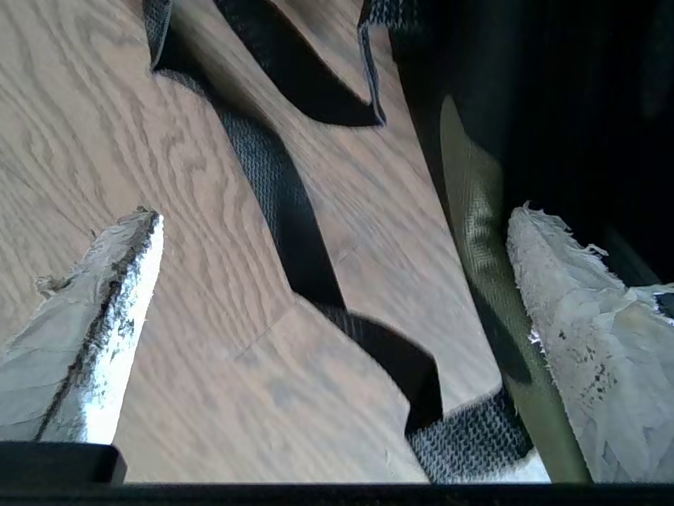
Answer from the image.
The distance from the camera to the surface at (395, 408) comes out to 13.2 inches.
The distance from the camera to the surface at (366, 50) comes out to 9.1 inches.
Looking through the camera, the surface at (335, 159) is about 10.2 inches away.
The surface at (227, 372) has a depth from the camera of 13.8 inches.
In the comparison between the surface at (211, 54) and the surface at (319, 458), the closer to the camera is the surface at (211, 54).
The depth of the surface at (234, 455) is 15.5 inches.
